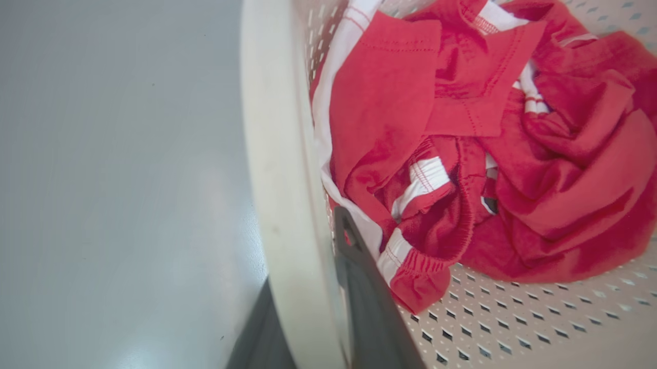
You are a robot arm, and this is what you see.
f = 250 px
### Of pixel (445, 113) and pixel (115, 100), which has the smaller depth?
pixel (445, 113)

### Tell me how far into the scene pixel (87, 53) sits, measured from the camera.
18.3 cm

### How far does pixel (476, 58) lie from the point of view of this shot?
15.8 cm

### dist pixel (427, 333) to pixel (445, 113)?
14.5 cm

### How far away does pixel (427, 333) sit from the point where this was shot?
16.8 cm

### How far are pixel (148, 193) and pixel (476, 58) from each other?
25.5 cm

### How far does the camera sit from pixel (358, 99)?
14.5 cm

